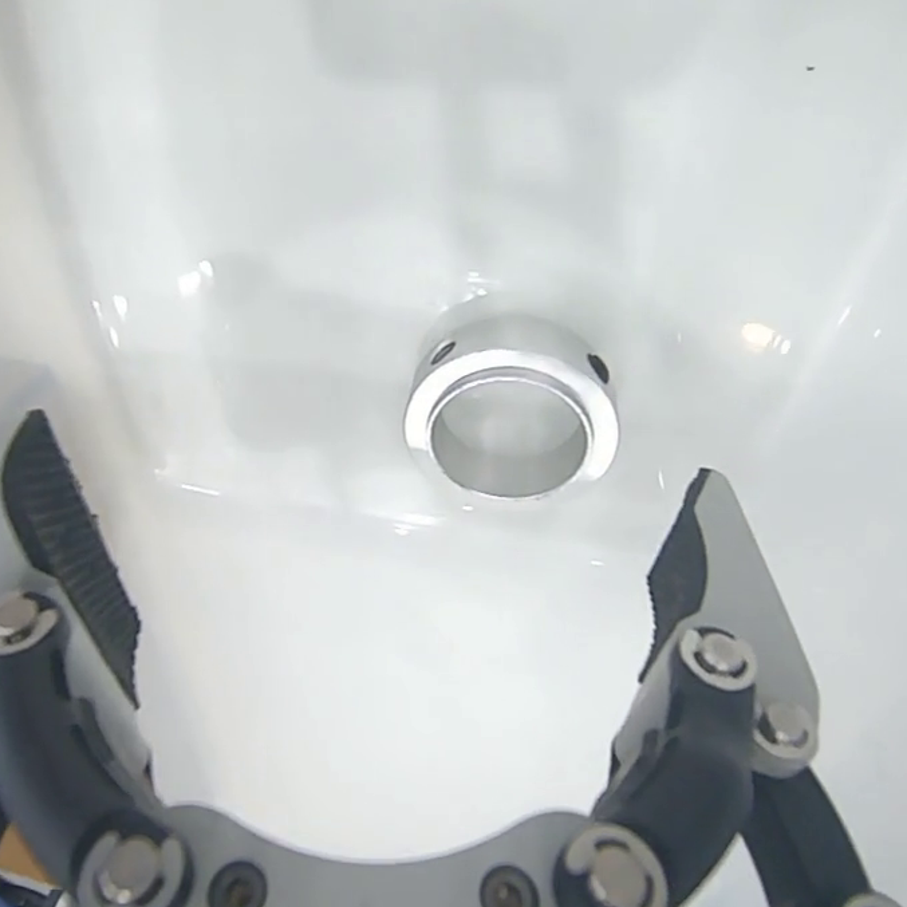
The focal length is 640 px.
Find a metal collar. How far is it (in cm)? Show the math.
Pixel: (507, 413)
Opposite edges: (414, 373), (617, 442)
Apparent size = sqrt((617 - 414)**2 + (442 - 373)**2) = 214 px
Real size ~ 4.8 cm
Distance = focal length * real size / apparent size = 640 * 4.8 / 214 = 14.4 cm
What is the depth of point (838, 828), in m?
0.072
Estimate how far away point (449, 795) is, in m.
0.310
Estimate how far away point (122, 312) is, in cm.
16.5
